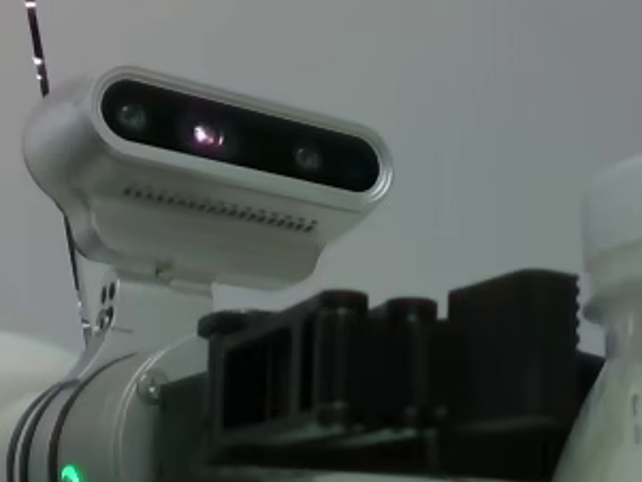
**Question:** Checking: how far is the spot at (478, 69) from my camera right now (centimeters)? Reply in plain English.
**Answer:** The spot at (478, 69) lies at roughly 77.3 cm from the camera.

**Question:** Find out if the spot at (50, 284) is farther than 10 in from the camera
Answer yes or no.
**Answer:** Yes

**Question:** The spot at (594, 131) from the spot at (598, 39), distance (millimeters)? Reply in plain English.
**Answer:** The estimated distance from the spot at (598, 39) to the spot at (594, 131) is 55 mm.

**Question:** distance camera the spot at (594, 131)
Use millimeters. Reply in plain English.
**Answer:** The spot at (594, 131) sits 788 mm from the camera.

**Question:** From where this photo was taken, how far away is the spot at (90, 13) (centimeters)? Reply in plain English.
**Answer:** Seen from the camera, the spot at (90, 13) lies at a depth of 72.7 cm.

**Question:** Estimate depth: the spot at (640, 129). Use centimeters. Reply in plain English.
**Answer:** The distance between the lens and the spot at (640, 129) is 79.4 cm.

